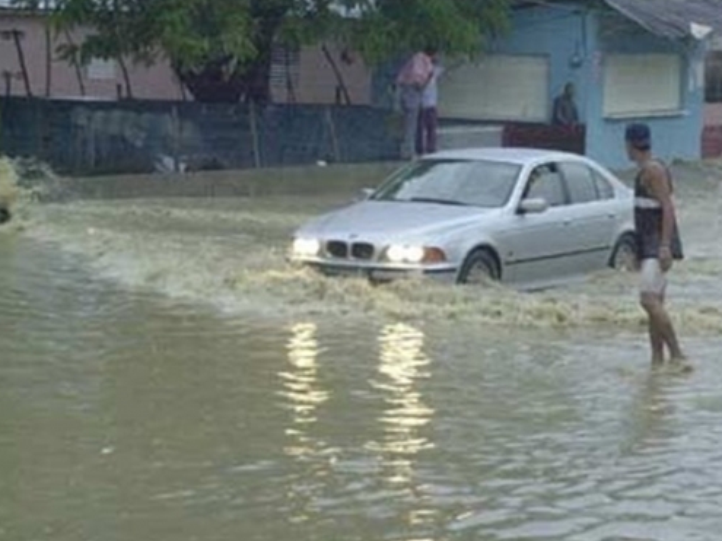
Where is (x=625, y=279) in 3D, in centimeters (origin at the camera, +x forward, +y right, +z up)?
(1922, 245, -8)

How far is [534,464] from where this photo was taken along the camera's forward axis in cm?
1078

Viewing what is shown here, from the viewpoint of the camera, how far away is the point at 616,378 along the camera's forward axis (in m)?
13.8

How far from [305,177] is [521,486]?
20.8 m

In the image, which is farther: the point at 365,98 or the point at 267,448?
the point at 365,98

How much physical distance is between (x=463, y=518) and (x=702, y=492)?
140cm

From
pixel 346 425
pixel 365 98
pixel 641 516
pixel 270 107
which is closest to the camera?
pixel 641 516

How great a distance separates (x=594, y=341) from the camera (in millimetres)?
15648

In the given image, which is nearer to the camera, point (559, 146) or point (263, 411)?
point (263, 411)

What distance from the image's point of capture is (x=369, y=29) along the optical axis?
30836 mm

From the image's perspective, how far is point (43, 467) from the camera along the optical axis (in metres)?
10.4

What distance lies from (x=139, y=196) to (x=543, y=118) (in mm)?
11746

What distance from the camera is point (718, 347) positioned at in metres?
15.5

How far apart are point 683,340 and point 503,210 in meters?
2.47

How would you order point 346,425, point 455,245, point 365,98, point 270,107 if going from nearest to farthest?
point 346,425 → point 455,245 → point 270,107 → point 365,98

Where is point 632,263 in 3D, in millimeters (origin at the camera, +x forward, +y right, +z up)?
(19529, 2562, 69)

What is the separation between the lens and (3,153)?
31.0 m

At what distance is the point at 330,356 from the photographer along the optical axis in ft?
48.2

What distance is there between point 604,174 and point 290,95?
64.2 feet

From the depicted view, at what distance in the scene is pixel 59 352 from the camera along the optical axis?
1463 centimetres

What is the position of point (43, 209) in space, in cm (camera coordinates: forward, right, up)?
(2557, -392, 75)

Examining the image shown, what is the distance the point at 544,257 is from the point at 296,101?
2104cm

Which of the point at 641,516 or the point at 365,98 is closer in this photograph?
the point at 641,516
